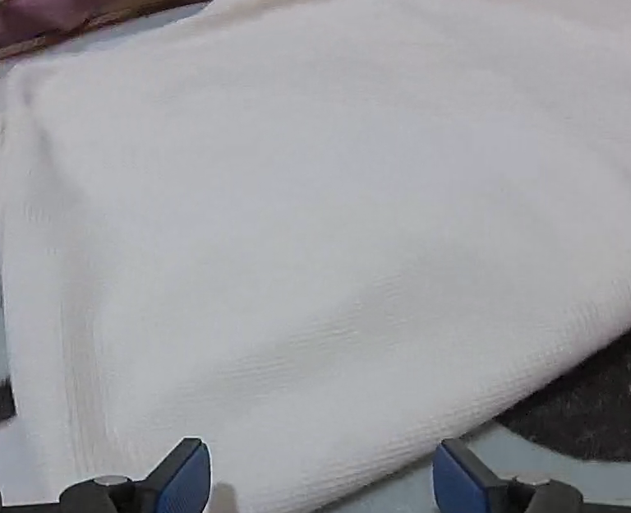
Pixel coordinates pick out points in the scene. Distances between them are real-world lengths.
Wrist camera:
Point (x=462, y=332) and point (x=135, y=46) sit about 29.2 cm from each other.
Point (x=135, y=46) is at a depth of 38.4 cm.
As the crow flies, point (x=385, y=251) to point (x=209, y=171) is 9.2 cm.
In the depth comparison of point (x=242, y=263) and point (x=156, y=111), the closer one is point (x=242, y=263).
